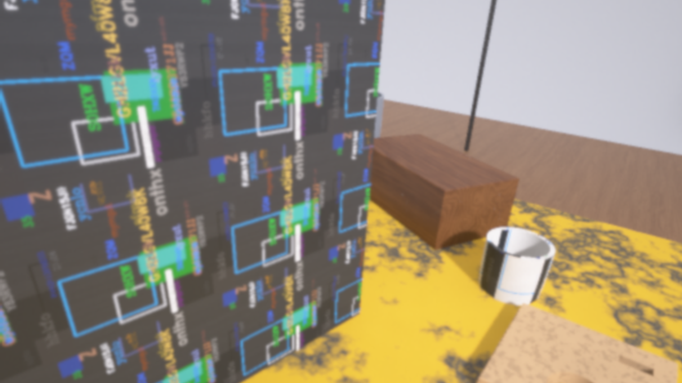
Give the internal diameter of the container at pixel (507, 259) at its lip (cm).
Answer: Approx. 3.6 centimeters
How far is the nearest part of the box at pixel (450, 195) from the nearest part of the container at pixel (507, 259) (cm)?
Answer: Approx. 3.7 centimeters
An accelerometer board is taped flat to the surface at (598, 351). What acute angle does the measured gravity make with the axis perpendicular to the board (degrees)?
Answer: Approx. 0 degrees
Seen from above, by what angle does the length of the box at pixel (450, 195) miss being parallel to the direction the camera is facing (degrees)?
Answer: Approx. 28 degrees
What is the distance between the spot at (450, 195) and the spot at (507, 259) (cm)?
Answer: Approx. 6.8 centimeters
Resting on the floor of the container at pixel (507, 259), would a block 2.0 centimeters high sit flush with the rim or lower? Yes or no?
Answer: Yes
